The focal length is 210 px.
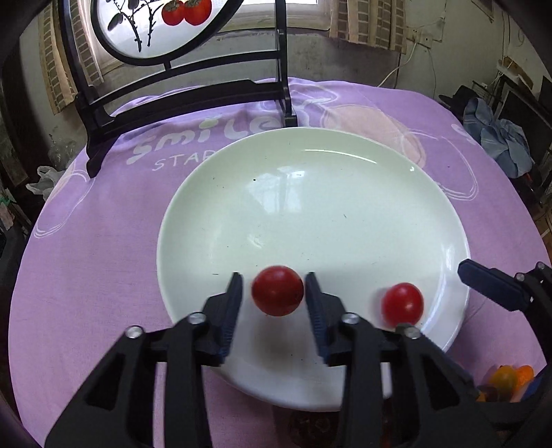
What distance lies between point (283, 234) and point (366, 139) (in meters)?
0.148

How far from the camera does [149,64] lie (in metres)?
0.211

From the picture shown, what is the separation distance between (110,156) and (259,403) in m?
0.411

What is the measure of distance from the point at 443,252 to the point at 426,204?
54mm

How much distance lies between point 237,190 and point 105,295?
0.549 feet

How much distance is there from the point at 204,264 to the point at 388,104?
413 millimetres

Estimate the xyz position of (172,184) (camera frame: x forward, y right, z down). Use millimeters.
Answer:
(214, -111, -47)

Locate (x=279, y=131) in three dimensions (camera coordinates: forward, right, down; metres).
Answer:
(0.218, 0.008, -0.106)

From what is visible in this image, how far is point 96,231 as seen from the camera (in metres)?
0.184

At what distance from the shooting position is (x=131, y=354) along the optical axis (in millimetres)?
52

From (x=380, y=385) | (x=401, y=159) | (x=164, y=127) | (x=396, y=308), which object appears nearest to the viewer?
(x=380, y=385)

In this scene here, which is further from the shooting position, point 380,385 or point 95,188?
point 95,188

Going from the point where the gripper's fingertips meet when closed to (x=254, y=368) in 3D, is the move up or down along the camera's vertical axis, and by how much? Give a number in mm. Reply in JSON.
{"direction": "down", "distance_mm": 47}

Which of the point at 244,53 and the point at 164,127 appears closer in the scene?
the point at 244,53

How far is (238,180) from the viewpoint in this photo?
20.6 cm

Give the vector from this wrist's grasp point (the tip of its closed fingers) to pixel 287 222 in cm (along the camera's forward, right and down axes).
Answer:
(5.1, 1.3, -3.9)

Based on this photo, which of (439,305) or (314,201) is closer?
(439,305)

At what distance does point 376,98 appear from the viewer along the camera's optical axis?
325mm

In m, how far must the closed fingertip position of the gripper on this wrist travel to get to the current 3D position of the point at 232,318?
0.048

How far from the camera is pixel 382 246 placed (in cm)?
16.2

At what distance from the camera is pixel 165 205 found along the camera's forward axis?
0.199 metres

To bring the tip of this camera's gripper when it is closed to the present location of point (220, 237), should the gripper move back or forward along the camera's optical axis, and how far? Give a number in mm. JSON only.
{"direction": "forward", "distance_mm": 43}

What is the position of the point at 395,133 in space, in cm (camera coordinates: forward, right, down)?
(25.8, 18.4, -14.0)

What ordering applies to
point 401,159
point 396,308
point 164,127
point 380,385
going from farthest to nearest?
point 164,127
point 401,159
point 396,308
point 380,385

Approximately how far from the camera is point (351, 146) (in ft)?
0.707

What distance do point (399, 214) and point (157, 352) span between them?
0.695ft

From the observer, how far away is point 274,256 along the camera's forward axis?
163 millimetres
